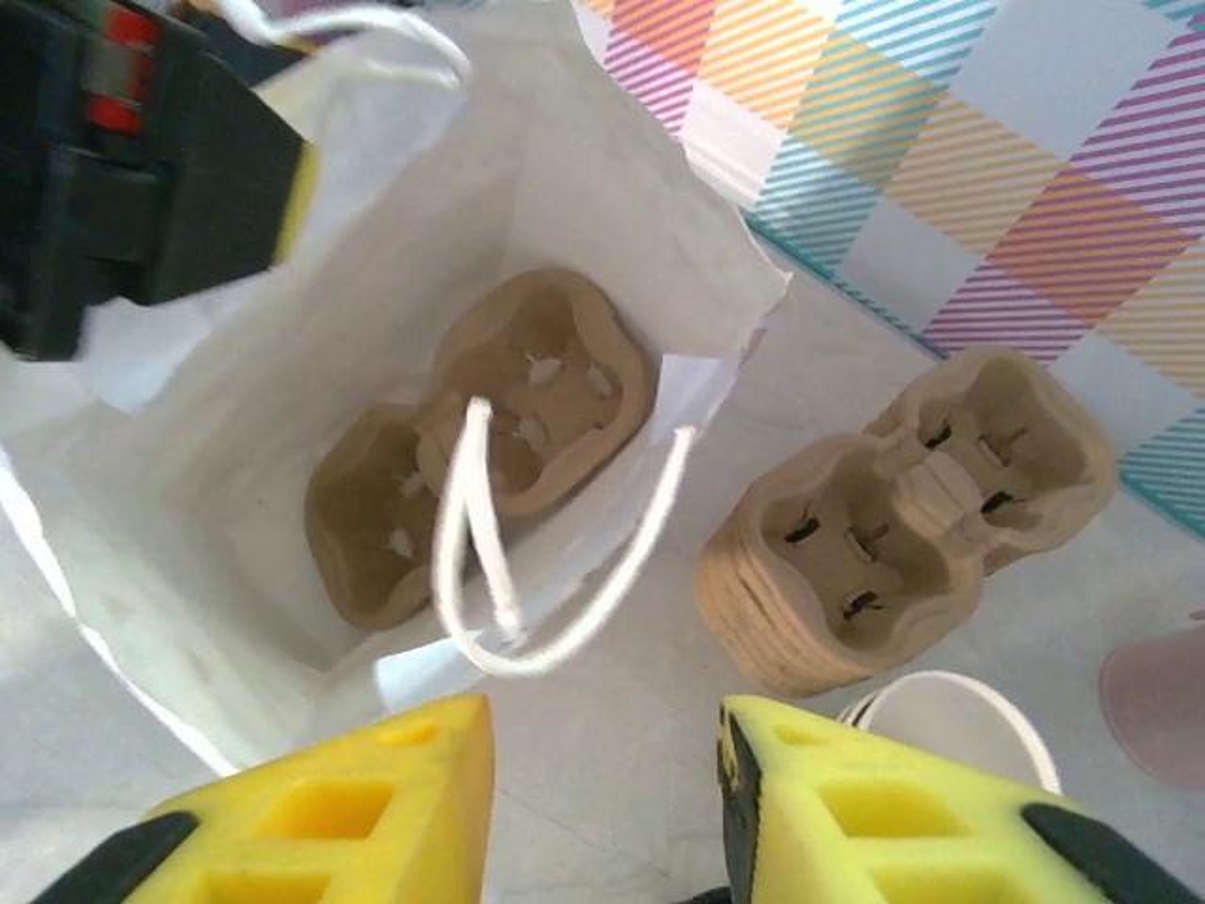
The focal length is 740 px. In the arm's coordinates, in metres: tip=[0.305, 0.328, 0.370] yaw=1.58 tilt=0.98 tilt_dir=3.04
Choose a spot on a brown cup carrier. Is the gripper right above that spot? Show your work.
Brown cup carrier: pixel (855, 554)
Going straight down, the gripper lands at: (498, 838)
Offset right in the image ≈ 0.175 m
Offset up in the image ≈ 0.129 m
Image right, in the arm's axes = (cos(yaw), sin(yaw)) = (cos(1.58), sin(1.58)) = (-0.009, 1.000)
Image up, in the arm's axes = (-sin(yaw), cos(yaw)) = (-1.000, -0.009)
Move = offset right · image right + offset up · image up = 0.175 · (-0.009, 1.000) + 0.129 · (-1.000, -0.009) = (-0.131, 0.174) m
New position = tip + move = (0.305, 0.328) + (-0.131, 0.174) = (0.174, 0.502) m
Length of the move = √((-0.131)² + 0.174²) = 0.218 m
Lined up (within 0.02 m)? 0.218 ≥ 0.02, so no
